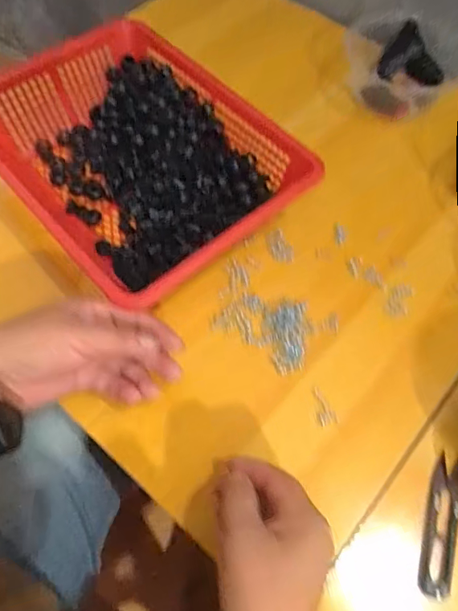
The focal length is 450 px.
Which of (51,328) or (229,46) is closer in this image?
(51,328)

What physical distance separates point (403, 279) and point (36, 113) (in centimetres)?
41.4

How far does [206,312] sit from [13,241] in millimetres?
202

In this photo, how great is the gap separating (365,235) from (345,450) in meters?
0.214

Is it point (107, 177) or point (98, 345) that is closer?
point (98, 345)

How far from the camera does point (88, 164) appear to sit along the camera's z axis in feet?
1.565

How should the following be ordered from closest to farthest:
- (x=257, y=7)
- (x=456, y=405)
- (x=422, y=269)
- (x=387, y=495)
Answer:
(x=387, y=495) → (x=456, y=405) → (x=422, y=269) → (x=257, y=7)

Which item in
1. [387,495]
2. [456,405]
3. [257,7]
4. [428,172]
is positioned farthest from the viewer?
[257,7]

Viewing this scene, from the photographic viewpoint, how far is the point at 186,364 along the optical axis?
385 mm

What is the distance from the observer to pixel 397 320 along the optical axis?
41.0cm

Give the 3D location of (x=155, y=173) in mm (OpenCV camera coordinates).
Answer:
(-75, -136, 461)

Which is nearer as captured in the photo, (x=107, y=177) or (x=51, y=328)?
(x=51, y=328)

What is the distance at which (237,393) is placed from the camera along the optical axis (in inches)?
14.84

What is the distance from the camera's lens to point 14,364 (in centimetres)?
29.0

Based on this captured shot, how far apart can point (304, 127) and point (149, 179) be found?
0.611 ft

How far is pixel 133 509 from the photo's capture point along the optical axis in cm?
45.9

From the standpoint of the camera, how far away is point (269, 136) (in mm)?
435

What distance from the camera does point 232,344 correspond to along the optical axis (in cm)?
39.7

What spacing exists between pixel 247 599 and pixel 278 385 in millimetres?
176

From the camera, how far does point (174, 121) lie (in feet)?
1.534

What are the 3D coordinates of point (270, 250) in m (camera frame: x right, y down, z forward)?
(0.041, -0.054, 0.440)

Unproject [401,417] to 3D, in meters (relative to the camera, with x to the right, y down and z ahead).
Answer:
(0.142, 0.093, 0.369)

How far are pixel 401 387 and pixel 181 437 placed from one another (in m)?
0.190
